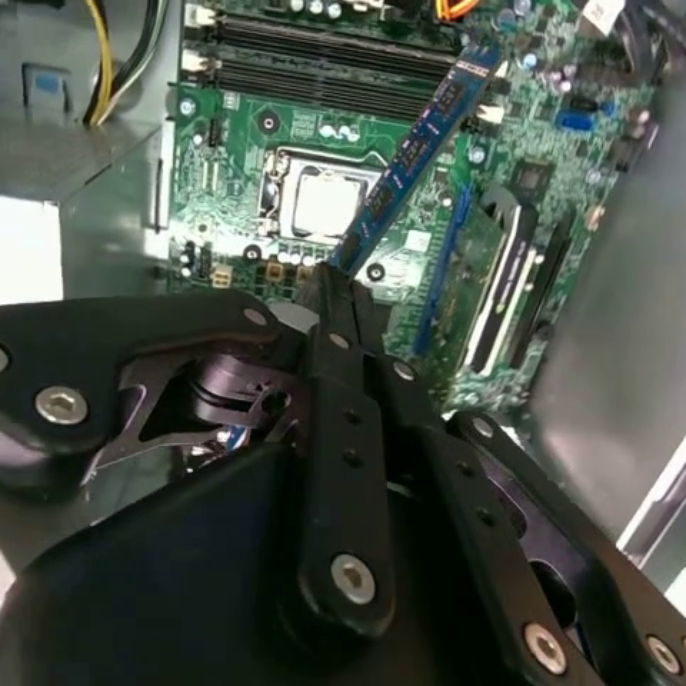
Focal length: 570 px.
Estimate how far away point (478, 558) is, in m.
0.08
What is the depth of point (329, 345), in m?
0.12
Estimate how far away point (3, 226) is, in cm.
18.3
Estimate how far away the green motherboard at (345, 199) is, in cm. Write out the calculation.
Physical size: about 24.2 cm
Endpoints: (171, 194), (603, 208)
Apparent size = sqrt((603 - 171)^2 + (208 - 194)^2) = 432 px
Depth = focal length * physical size / apparent size = 570 * 24.2 / 432 = 31.9 cm
